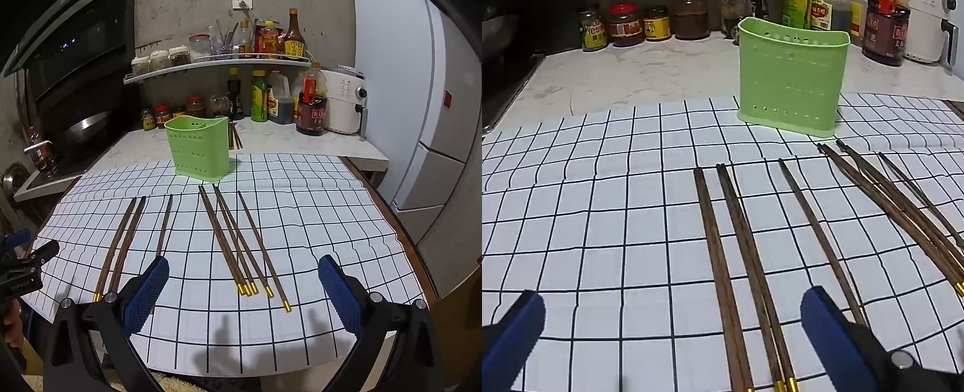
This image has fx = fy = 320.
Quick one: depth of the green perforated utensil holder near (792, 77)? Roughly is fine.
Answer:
I'd say 382 mm.
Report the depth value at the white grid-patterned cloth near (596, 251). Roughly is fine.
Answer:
Roughly 277 mm from the viewpoint.
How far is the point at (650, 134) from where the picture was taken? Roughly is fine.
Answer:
That's 417 mm.
